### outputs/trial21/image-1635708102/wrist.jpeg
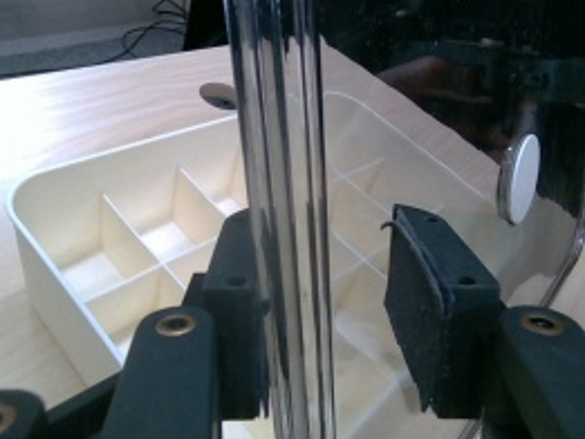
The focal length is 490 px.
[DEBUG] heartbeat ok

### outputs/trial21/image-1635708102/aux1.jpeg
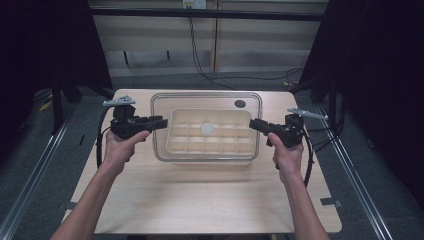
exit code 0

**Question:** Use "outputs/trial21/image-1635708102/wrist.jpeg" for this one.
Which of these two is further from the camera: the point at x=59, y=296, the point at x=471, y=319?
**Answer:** point at x=59, y=296

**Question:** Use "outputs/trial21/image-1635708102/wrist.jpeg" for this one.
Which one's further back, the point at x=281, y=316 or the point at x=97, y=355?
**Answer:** point at x=97, y=355

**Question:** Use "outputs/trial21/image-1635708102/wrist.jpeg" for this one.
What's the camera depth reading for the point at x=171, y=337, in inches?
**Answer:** 2.7

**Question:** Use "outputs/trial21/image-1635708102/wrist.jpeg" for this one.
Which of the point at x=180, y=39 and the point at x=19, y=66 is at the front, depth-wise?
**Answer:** point at x=19, y=66

